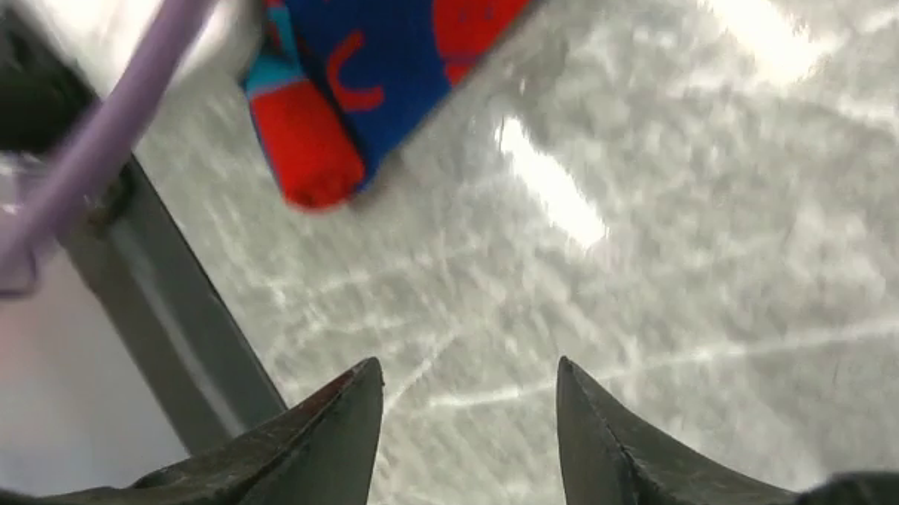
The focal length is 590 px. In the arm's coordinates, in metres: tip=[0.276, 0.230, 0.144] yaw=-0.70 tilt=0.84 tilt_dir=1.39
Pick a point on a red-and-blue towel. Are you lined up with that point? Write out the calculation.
Red-and-blue towel: at (378, 30)
Going straight down, the gripper lands at: (622, 297)
Offset right in the picture ≈ -0.129 m
Offset up in the picture ≈ 0.130 m
Picture right, in the arm's axes = (cos(yaw), sin(yaw)) = (cos(-0.70), sin(-0.70)) = (0.765, -0.644)
Picture up, in the arm's axes = (-sin(yaw), cos(yaw)) = (0.644, 0.765)
Move = offset right × picture right + offset up × picture up = -0.129 × (0.765, -0.644) + 0.130 × (0.644, 0.765) = (-0.015, 0.183) m
New position = tip + move = (0.276, 0.230) + (-0.015, 0.183) = (0.261, 0.413) m
Distance to move = √((-0.015)² + 0.183²) = 0.184 m
Lined up (within 0.02 m)? 0.184 ≥ 0.02, so no
